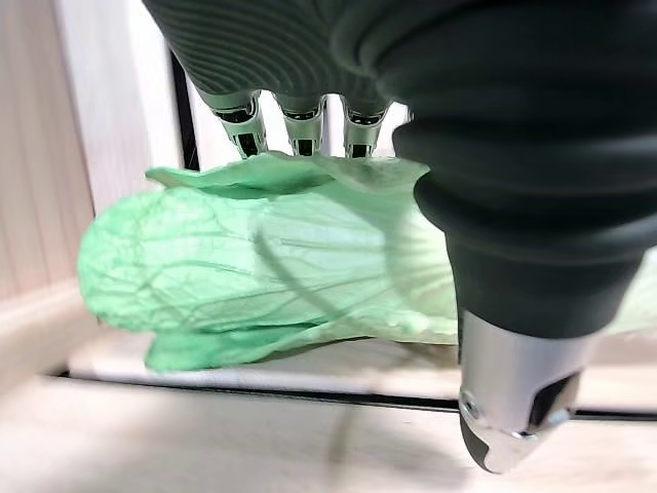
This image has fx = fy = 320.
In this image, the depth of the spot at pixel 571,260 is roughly 4.6 centimetres.
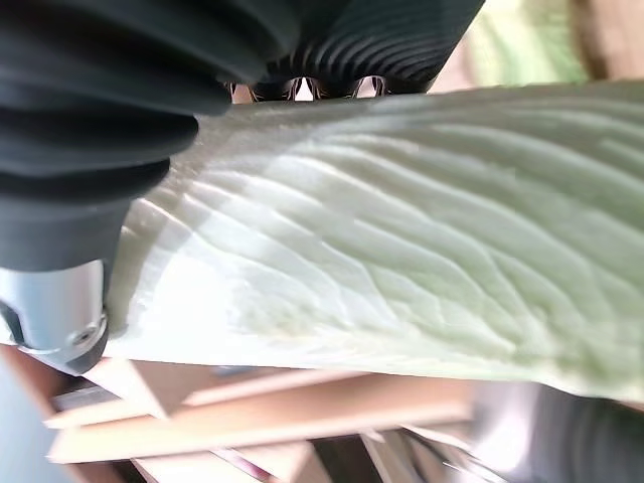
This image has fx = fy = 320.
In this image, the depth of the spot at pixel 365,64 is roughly 7.8 centimetres.
